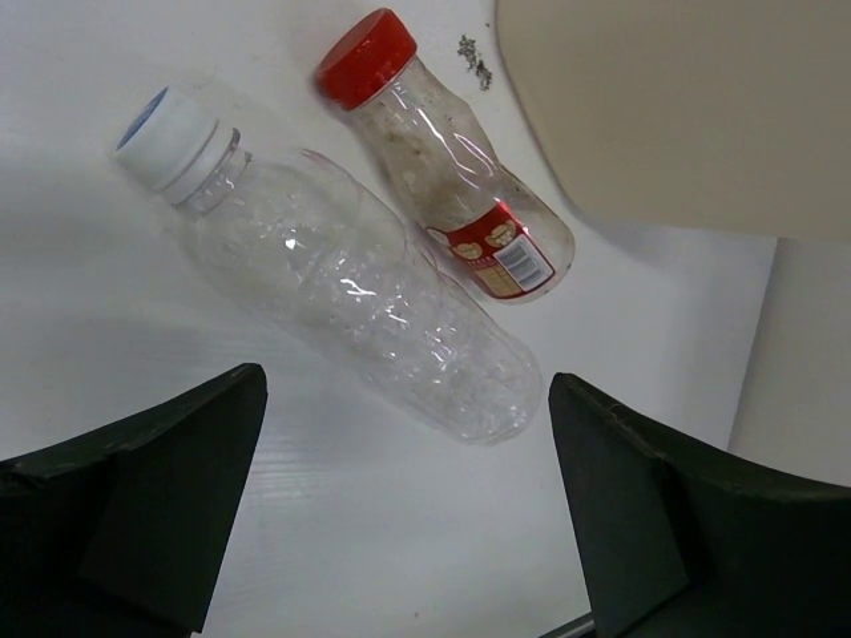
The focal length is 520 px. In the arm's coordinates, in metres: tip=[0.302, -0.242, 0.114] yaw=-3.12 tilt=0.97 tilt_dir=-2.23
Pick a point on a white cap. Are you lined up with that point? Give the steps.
White cap: pixel (176, 142)
Spot straight below the gripper: (254, 330)
Gap right in the picture ≈ -0.040 m
Gap up in the picture ≈ 0.067 m
Picture right, in the arm's axes = (cos(yaw), sin(yaw)) = (cos(-3.12), sin(-3.12)) = (-1.000, -0.022)
Picture up, in the arm's axes = (-sin(yaw), cos(yaw)) = (0.022, -1.000)
Move = gap right * picture right + gap up * picture up = -0.040 * (-1.000, -0.022) + 0.067 * (0.022, -1.000) = (0.041, -0.066) m
Target = tip + move = (0.302, -0.242) + (0.041, -0.066) = (0.343, -0.308) m
Length of the move = sqrt(0.041^2 + (-0.066)^2) = 0.078 m
Lined up (within 0.02 m)? 0.078 >= 0.02, so no
